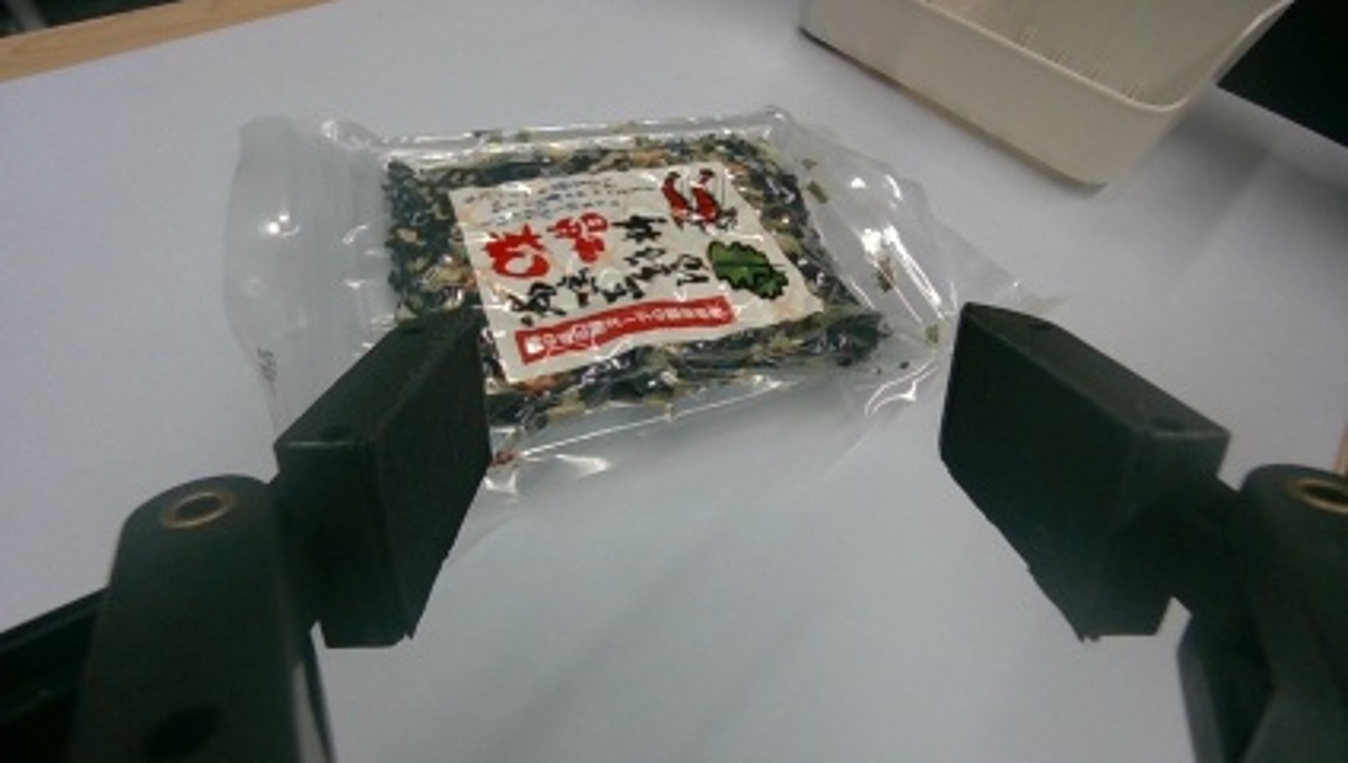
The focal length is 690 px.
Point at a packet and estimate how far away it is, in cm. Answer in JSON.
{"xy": [694, 262], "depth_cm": 26.4}
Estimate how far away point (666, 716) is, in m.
0.180
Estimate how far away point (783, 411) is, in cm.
24.9
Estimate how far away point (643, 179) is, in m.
0.297
